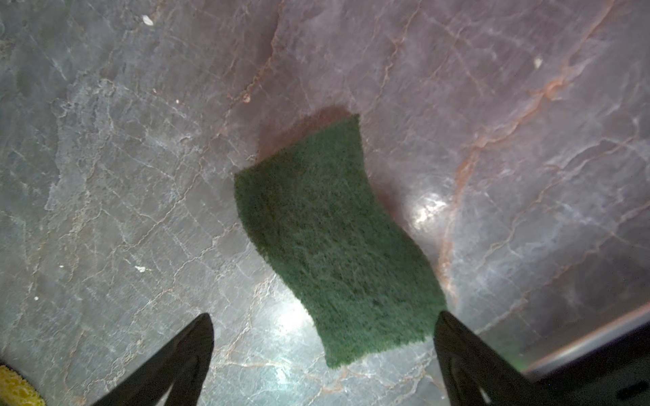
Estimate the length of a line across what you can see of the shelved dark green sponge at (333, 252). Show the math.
Actual size ≈ 6.1 cm
Endpoints: (281, 278), (395, 224)
Size in the image = sqrt((395 - 281)^2 + (278 - 224)^2) = 126 px
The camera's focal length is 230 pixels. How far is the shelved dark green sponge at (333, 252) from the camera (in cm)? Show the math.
Depth = focal length * actual size / size in the image = 230 * 6.1 / 126 = 11.1 cm
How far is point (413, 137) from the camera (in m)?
0.118
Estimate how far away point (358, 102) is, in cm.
11.7
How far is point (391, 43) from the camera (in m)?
0.110
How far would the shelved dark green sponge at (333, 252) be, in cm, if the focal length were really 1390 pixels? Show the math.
Depth = focal length * actual size / size in the image = 1390 * 6.1 / 126 = 67.3 cm
